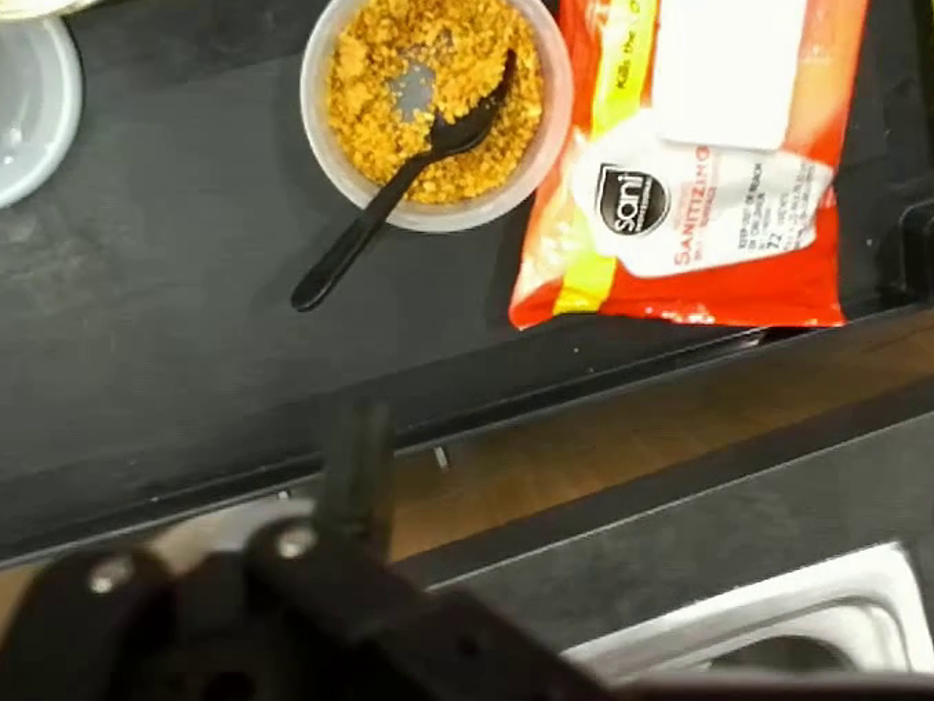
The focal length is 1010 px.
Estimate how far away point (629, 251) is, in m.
0.469
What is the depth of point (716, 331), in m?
0.530
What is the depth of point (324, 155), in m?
0.464
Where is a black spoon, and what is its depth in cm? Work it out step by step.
Location: (458, 134)
Edges: (291, 298), (514, 75)
Apparent size = sqrt((514 - 291)^2 + (298 - 75)^2) = 315 px
Physical size ≈ 15.1 cm
Distance = focal length * physical size / apparent size = 1010 * 15.1 / 315 = 48.4 cm
